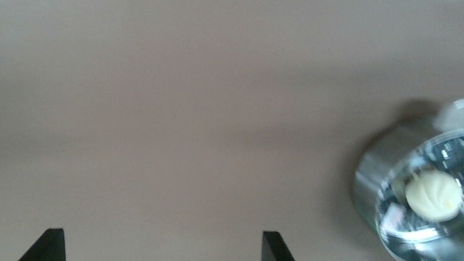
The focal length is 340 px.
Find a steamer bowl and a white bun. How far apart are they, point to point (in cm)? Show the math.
Steamer bowl: at (416, 211), depth ≈ 56.2 cm
White bun: at (433, 196), depth ≈ 53.7 cm
Gap across the image ≈ 3.2 cm
Depth gap = 56.2 − 53.7 = 2.5 cm
Distance = √(gap across the image² + depth gap²) = √(3.2² + 2.5²) = 4.1 cm
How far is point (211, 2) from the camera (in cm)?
48.8
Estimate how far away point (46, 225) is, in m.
0.60
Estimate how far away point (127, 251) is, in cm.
61.8
